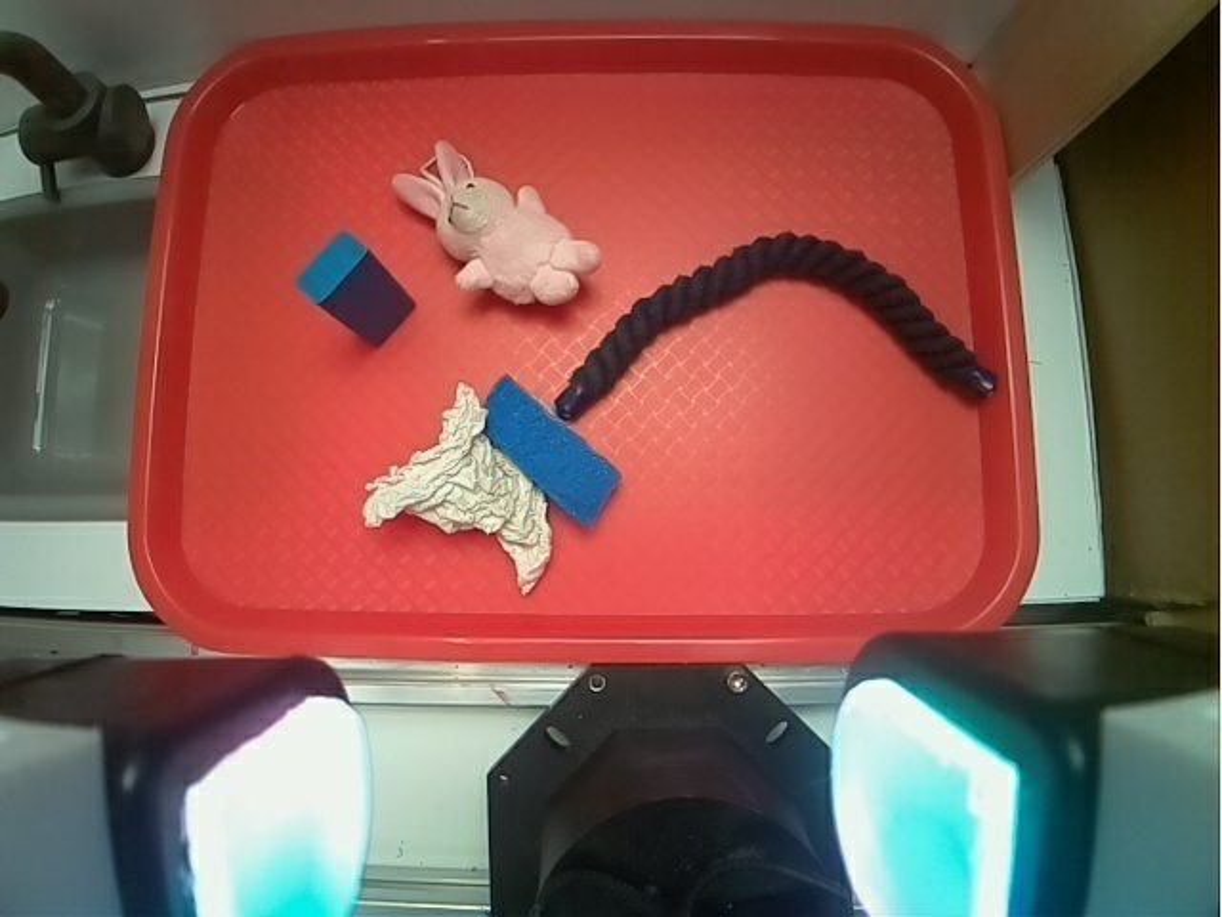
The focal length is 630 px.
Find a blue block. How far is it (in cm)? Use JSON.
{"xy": [356, 287], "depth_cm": 24.6}
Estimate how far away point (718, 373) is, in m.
0.289
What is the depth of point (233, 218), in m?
0.305
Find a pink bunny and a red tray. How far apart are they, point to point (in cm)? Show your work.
Pink bunny: pixel (501, 239), depth ~ 26.7 cm
Red tray: pixel (209, 554), depth ~ 28.9 cm
Difference in the image plane ~ 19.7 cm
Depth difference = 28.9 - 26.7 = 2.2 cm
Total distance = sqrt(difference in the image plane**2 + depth difference**2) = sqrt(19.7**2 + 2.2**2) = 19.8 cm
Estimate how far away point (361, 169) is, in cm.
30.6
